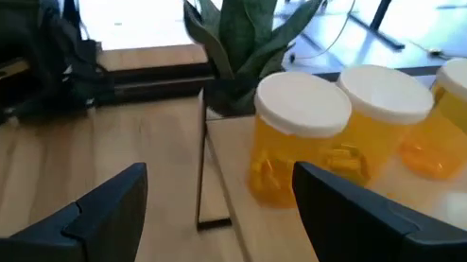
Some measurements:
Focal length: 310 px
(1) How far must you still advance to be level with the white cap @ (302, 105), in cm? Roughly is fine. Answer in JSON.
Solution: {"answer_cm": 4}
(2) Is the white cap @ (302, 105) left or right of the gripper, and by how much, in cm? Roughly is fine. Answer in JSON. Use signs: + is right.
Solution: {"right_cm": 4}
